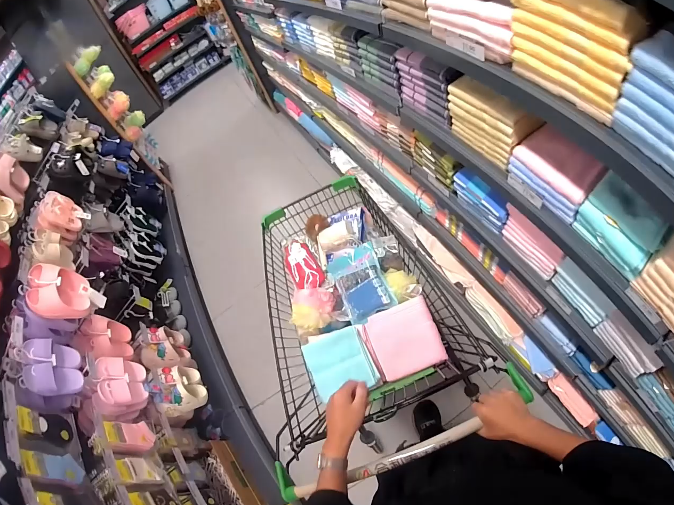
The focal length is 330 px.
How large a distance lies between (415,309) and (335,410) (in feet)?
1.334

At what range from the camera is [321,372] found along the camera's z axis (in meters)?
0.875

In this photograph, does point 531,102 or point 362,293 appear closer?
point 531,102

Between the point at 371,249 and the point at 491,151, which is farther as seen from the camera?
the point at 371,249

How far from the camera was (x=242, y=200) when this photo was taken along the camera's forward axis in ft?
7.358

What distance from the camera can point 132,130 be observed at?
2163 mm

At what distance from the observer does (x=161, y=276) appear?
78.27 inches

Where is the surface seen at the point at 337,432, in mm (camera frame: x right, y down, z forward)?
(-8, 302, 497)

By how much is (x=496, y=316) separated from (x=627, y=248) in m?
0.796

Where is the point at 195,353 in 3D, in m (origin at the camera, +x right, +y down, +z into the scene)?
(-0.836, 0.573, 1.721)

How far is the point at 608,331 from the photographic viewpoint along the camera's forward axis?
597 millimetres

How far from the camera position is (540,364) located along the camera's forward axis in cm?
105.2

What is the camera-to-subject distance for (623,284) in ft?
1.528

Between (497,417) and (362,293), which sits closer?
(497,417)

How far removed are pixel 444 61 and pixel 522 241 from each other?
50.7 centimetres

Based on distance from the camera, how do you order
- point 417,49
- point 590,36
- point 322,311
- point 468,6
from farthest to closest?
1. point 322,311
2. point 417,49
3. point 468,6
4. point 590,36

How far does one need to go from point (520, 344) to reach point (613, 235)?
31.90 inches

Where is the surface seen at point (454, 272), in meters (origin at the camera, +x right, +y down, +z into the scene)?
(0.486, 0.085, 1.302)

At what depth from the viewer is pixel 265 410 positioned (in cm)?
159.7

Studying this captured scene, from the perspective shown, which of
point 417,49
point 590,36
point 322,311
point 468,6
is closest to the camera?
point 590,36

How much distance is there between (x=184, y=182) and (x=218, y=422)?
6.610 feet

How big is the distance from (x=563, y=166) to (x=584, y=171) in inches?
1.86

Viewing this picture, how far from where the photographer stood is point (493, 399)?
49.3 centimetres
